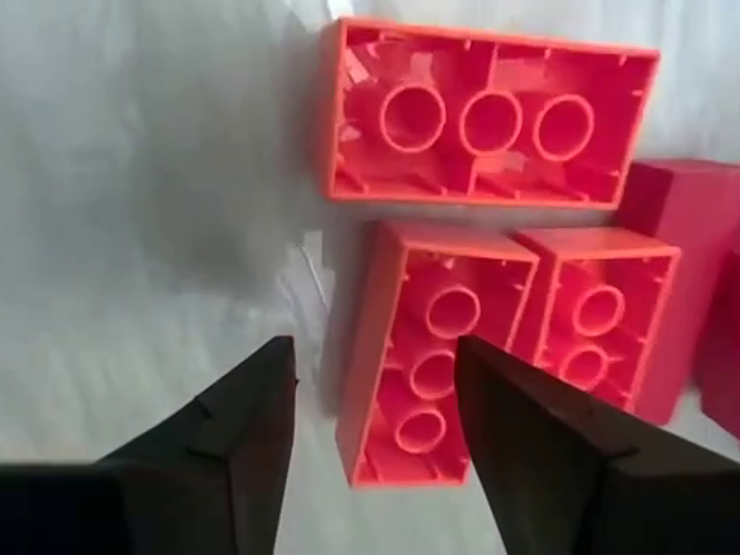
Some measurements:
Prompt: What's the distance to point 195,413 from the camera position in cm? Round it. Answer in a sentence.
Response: It's roughly 7 cm from the lens.

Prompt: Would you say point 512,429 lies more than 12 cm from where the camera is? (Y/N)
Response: N

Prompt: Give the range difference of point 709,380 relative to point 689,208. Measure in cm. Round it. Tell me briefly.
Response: 3 cm more distance.

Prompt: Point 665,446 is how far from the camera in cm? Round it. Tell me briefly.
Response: Roughly 6 cm from the viewpoint.

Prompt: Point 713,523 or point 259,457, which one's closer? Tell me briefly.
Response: Point 713,523, I think.

